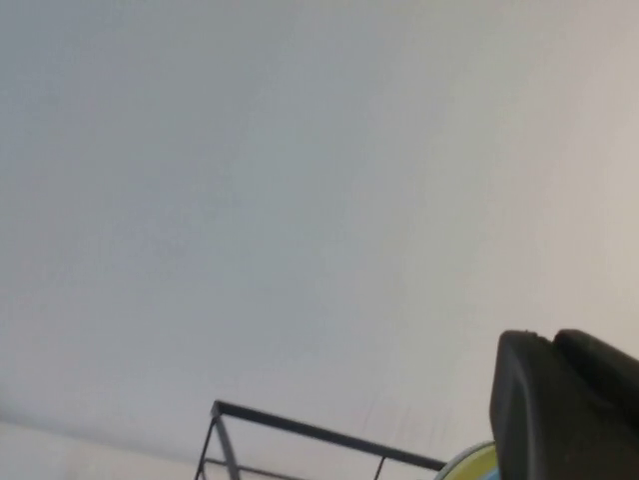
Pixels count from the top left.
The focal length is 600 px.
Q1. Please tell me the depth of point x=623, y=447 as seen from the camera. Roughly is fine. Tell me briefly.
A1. Approximately 0.07 m.

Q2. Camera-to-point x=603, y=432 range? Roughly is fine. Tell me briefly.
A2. Somewhere near 0.07 m.

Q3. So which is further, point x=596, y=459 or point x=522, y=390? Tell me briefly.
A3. Point x=522, y=390, I'd say.

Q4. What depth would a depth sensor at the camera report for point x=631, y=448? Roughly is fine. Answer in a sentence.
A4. The camera is 0.07 m from point x=631, y=448.

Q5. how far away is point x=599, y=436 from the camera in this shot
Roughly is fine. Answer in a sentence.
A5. It's 0.07 m away.

